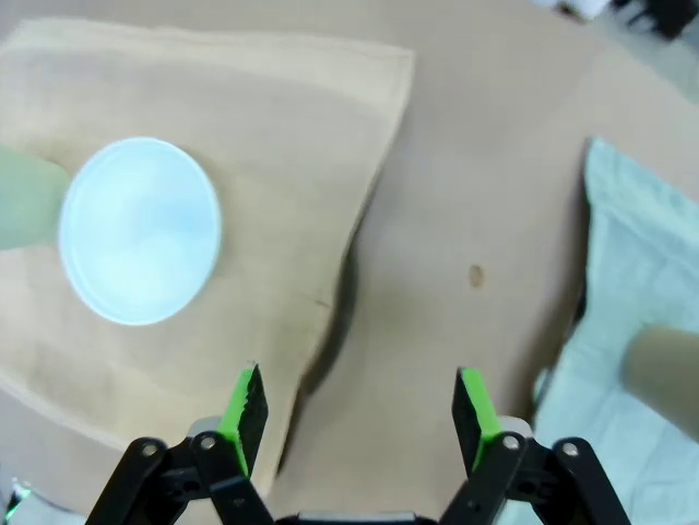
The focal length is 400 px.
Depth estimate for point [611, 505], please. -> About 6.7cm.
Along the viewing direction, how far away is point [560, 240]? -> Its depth is about 27.4cm.
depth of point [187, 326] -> Depth: 26.7cm.
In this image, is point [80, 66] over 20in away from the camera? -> no
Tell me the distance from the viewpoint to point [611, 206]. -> Somewhere near 25.2cm.
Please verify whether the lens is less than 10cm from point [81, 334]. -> no
